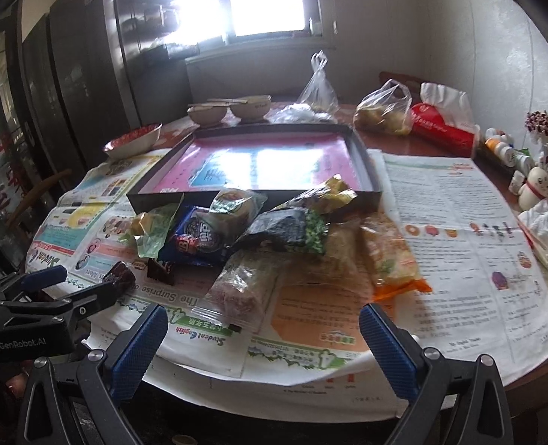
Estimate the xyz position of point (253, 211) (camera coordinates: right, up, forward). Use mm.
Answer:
(-18, 10, 198)

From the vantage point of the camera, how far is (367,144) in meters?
0.410

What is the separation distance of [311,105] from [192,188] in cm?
42.2

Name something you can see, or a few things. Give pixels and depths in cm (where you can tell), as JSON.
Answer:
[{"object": "red tissue pack", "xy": [442, 126], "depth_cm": 38.3}, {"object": "shallow dark box", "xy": [284, 196]}, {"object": "dark brown wrapped bar", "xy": [118, 276], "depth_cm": 17.4}, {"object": "blue cookie pack", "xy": [195, 238], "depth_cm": 19.3}, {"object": "orange packet", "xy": [394, 265], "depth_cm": 16.0}]

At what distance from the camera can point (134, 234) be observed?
0.718ft

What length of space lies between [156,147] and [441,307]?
63.5 cm

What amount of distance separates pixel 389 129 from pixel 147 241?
512 millimetres

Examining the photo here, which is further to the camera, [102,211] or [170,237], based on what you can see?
[102,211]

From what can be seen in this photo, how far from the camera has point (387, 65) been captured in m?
1.027

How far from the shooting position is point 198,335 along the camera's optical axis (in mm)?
152

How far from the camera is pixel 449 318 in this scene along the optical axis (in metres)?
0.140

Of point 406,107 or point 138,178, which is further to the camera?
point 406,107

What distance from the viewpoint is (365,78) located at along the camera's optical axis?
1.114 metres

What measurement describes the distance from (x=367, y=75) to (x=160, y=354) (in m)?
1.531

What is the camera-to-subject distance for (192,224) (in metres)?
0.203

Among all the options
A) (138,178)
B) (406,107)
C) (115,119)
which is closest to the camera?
(138,178)

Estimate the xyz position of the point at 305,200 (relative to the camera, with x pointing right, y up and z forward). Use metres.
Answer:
(0.027, 0.019, 0.194)

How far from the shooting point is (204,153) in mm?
391
